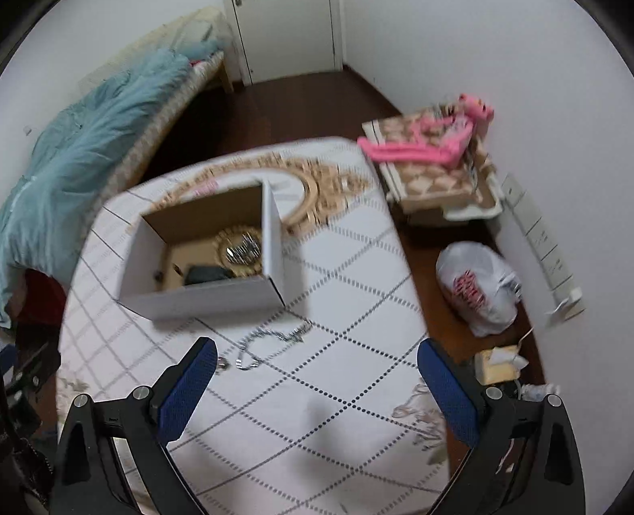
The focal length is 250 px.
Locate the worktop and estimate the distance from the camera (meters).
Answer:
[319, 415], 0.194 meters

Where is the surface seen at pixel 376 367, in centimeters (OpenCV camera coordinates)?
(5.7, 10.3, 21.3)

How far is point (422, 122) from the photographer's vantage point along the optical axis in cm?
74.9

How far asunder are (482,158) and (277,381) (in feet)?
2.697

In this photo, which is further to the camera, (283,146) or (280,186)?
(283,146)

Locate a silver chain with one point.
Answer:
(270, 344)

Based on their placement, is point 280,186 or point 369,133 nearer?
point 280,186

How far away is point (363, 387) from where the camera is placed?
0.670 feet

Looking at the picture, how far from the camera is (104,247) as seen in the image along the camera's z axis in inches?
13.15

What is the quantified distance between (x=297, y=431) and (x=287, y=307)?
12.6 centimetres

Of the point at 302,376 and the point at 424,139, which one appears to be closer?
the point at 302,376

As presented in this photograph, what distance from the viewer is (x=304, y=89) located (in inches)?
63.87

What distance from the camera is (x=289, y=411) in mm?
197

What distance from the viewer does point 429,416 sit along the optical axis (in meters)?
0.180

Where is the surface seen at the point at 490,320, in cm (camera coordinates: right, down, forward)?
(45.9, 16.0, 52.4)

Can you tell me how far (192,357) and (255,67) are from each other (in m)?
2.481

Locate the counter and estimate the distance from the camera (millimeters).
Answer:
(339, 379), 211 millimeters

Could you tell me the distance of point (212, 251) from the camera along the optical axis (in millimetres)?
298

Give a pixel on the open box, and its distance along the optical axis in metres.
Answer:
(206, 294), 0.205 metres

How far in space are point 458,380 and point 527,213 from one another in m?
0.719

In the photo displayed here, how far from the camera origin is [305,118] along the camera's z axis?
1330 millimetres
